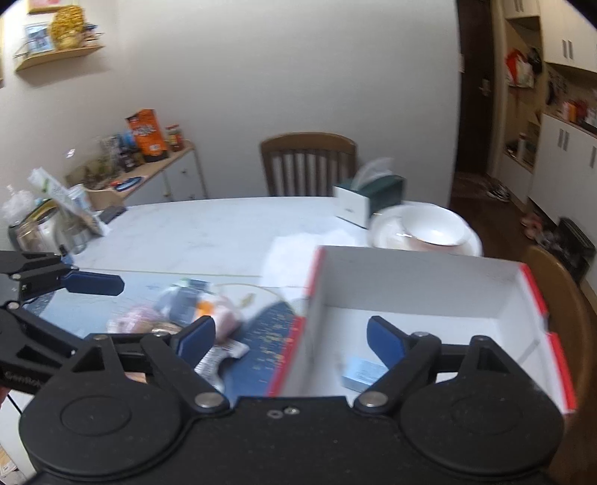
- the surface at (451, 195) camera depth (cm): 221.5
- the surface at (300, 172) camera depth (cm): 129.4
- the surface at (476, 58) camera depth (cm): 177.2
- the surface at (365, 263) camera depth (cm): 33.7
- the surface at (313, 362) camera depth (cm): 32.6
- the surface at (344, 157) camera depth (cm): 115.3
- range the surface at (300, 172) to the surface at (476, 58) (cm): 242.5
